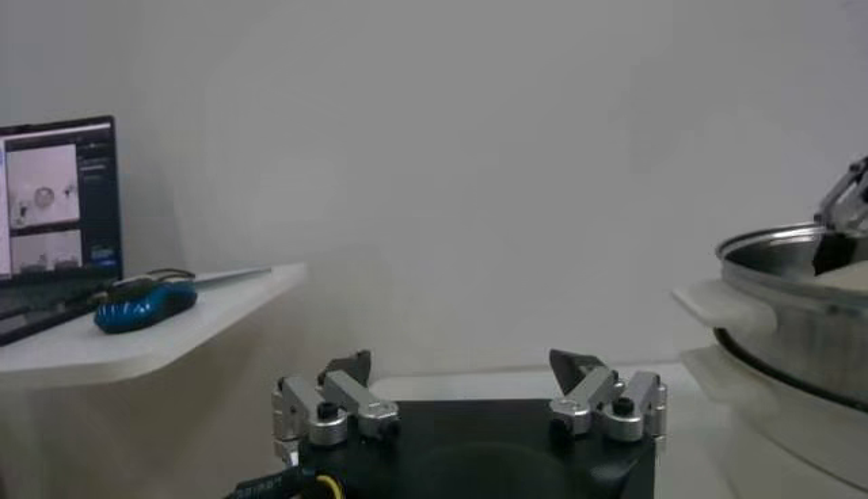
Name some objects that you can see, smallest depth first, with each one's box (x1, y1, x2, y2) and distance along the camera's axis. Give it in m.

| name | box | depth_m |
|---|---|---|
| metal steamer pot | [673, 224, 868, 412] | 0.301 |
| blue computer mouse | [94, 278, 198, 334] | 0.387 |
| laptop | [0, 117, 122, 346] | 0.635 |

